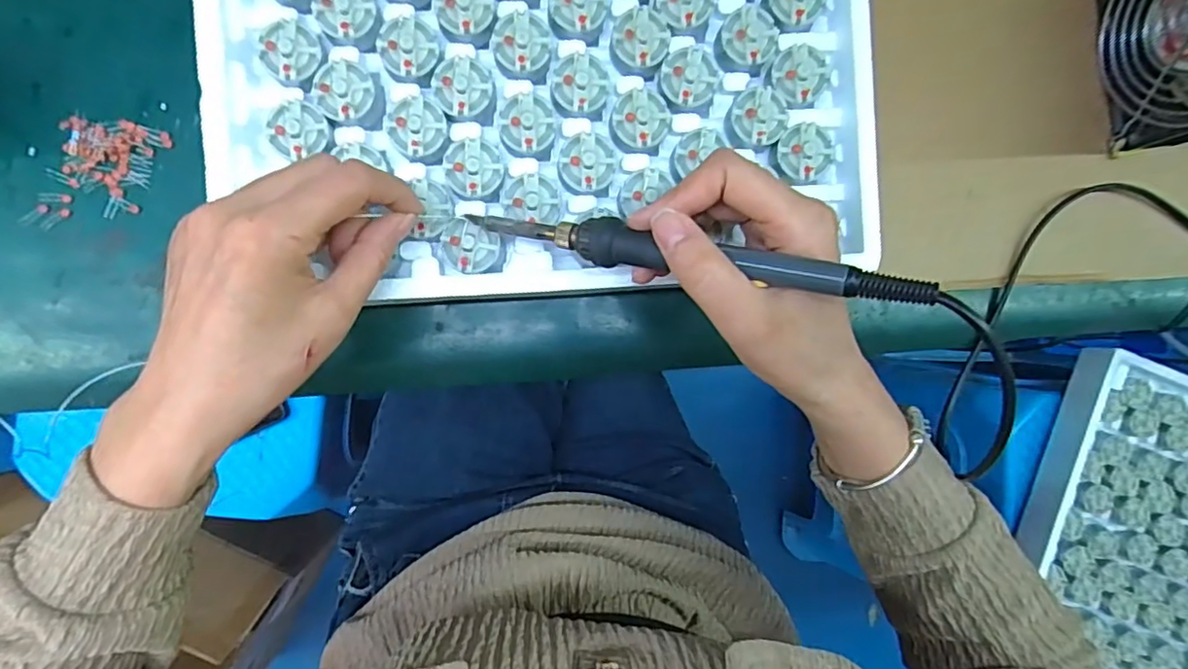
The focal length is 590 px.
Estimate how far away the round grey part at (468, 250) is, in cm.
31.0
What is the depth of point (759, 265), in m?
0.25
